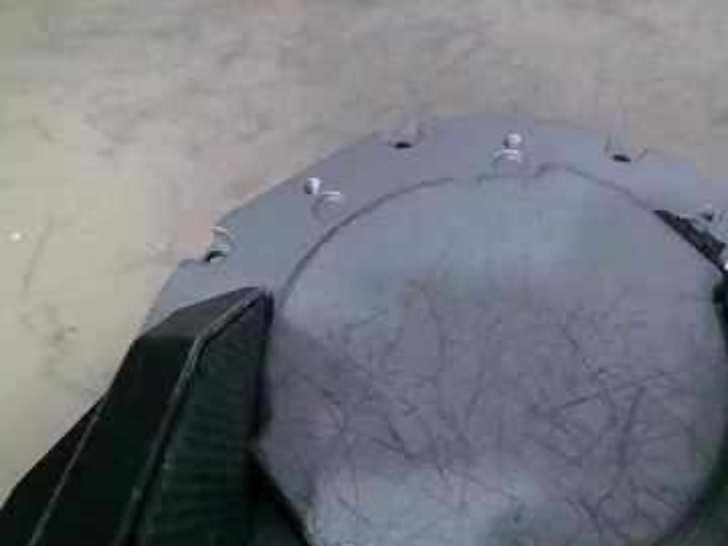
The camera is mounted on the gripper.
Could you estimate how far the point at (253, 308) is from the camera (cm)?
9.8 centimetres
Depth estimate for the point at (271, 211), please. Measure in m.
0.116 metres
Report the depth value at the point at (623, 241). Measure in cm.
10.3 centimetres
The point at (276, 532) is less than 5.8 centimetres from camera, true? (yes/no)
No
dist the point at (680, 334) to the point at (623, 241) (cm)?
1.5 centimetres
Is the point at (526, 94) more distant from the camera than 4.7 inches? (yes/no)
Yes
